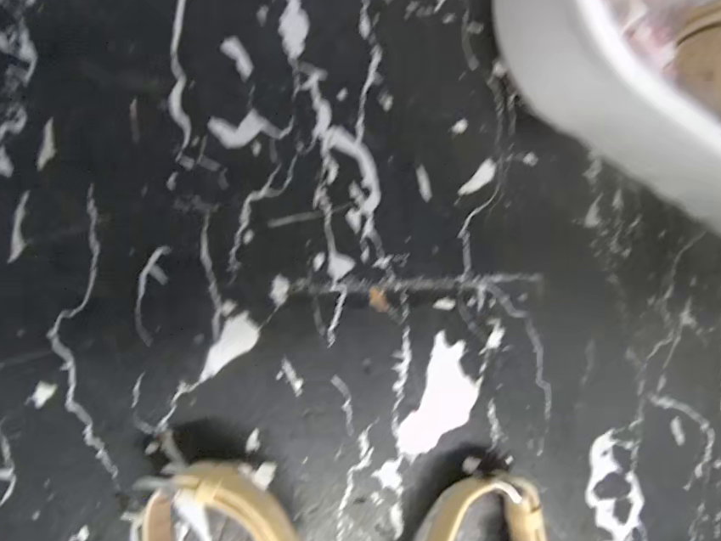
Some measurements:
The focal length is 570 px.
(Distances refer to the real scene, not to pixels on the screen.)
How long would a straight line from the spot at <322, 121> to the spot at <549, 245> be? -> I'd say 90 mm.
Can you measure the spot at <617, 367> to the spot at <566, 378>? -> Just about 22 mm.
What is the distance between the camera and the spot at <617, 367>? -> 211 mm from the camera.
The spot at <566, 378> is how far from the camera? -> 206 mm.
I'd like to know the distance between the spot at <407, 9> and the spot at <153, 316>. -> About 123 mm.
